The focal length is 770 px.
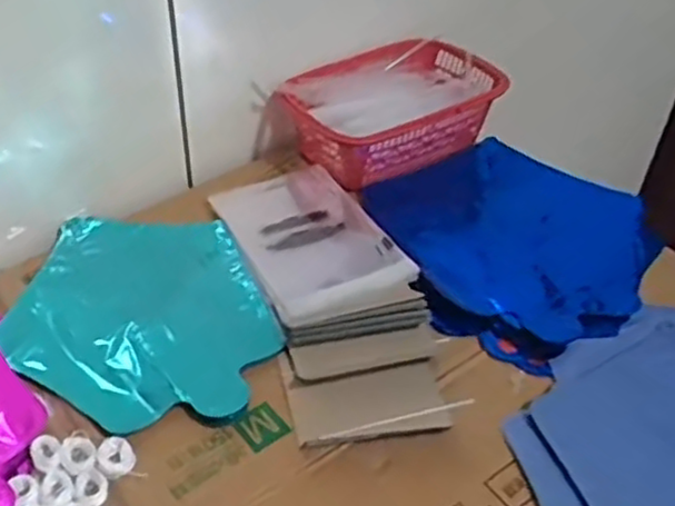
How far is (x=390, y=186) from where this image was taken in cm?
81.4

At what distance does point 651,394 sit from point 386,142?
0.32 metres

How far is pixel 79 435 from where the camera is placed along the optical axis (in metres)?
0.55

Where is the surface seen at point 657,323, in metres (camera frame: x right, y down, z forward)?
(0.270, 0.059, 0.704)

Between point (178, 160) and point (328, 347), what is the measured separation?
27.4cm

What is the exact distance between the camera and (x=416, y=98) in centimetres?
87.7

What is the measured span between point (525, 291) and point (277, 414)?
0.817ft

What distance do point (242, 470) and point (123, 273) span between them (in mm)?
233

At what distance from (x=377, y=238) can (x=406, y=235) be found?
4.5 cm

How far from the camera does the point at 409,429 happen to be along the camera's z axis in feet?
1.88

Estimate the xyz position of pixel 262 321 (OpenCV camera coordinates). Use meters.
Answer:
(-0.063, 0.057, 0.637)

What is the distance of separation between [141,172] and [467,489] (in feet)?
1.40

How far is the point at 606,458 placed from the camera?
0.58 metres

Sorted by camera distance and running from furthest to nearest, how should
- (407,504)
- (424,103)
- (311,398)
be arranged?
(424,103) → (311,398) → (407,504)

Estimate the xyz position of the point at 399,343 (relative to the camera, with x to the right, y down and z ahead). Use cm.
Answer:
(4.9, 7.3, 63.8)

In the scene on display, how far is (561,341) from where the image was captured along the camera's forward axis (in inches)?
26.43

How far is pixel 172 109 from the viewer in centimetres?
74.0

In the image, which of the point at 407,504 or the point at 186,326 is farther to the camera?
the point at 186,326

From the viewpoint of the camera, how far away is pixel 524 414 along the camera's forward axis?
1.987 ft

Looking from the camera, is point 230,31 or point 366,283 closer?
point 366,283

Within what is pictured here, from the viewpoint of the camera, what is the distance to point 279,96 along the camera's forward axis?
80.1cm

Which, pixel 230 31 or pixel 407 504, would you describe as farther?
pixel 230 31

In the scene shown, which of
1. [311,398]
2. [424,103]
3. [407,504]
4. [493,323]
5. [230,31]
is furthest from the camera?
[424,103]
